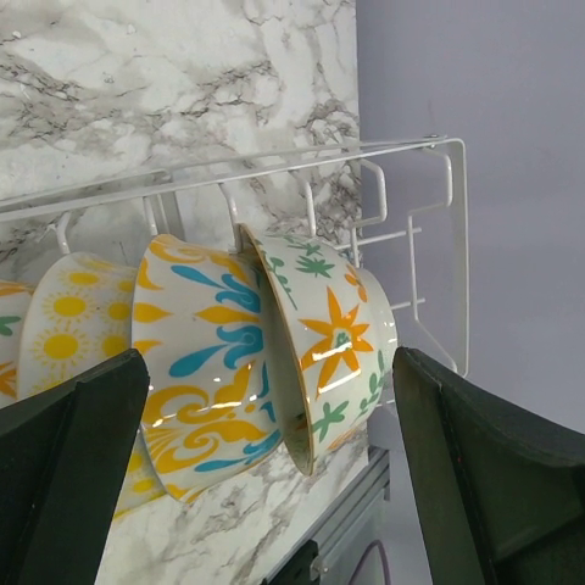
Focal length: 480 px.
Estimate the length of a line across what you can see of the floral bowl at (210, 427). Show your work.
Actual span ≈ 9.7 cm
Edge pixels: (193, 246), (214, 482)
Apparent span = sqrt((214 - 193)^2 + (482 - 246)^2) = 237 px
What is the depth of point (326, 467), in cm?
60.0
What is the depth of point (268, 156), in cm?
44.9
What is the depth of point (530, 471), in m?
0.066
